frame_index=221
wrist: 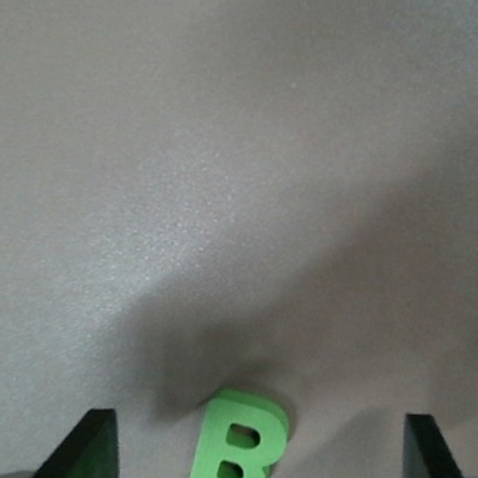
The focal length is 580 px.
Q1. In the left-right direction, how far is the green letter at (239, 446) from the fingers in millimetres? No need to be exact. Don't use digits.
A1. Left: six millimetres.

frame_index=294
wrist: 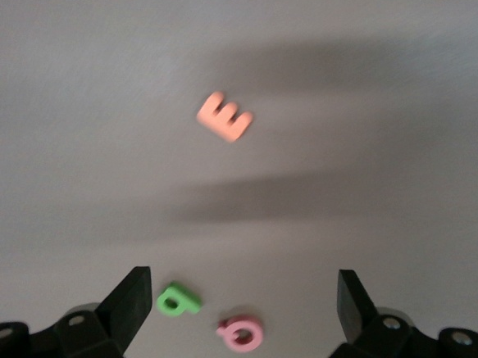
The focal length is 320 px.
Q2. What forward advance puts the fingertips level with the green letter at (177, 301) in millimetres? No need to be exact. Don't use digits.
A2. Ninety-two millimetres.

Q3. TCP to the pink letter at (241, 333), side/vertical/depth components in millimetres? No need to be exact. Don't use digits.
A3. Left: eleven millimetres, then down: ninety-one millimetres, then forward: ninety-nine millimetres.

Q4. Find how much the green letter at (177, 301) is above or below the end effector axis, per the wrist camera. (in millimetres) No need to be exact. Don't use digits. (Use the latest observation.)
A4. Down: fifty-nine millimetres.

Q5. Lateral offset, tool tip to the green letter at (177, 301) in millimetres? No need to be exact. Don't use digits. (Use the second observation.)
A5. Left: sixty-two millimetres.

